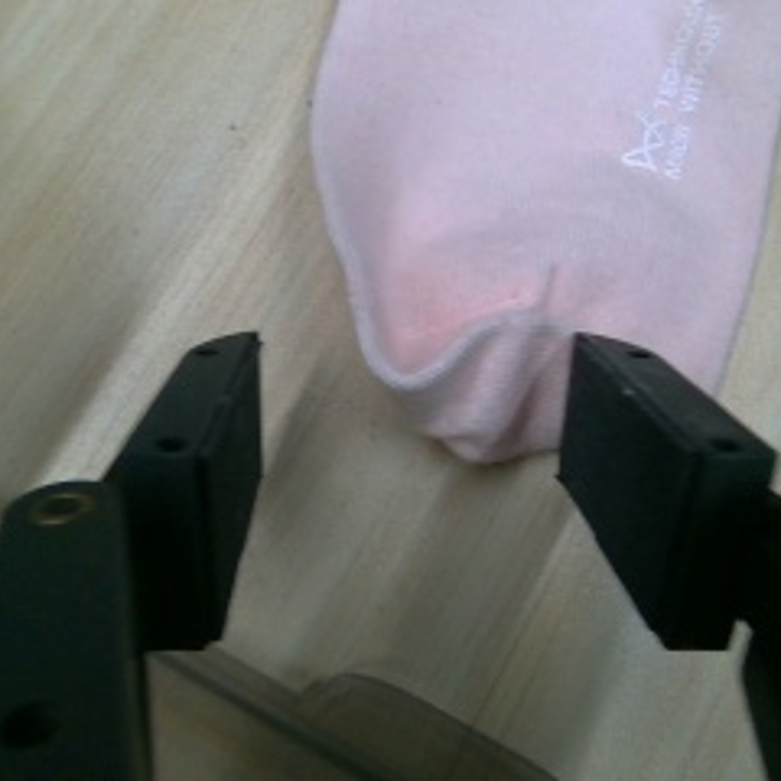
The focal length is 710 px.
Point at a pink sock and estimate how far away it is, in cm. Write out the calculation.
Location: (541, 135)
Opposite edges: (330, 231), (759, 231)
Size in pixels = 759 - 330 = 429 px
Real size ≈ 7.4 cm
Distance from the camera = focal length × real size / size in pixels = 710 × 7.4 / 429 = 12.2 cm
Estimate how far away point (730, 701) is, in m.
0.107
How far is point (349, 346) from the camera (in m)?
0.117
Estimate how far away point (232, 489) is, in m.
0.080
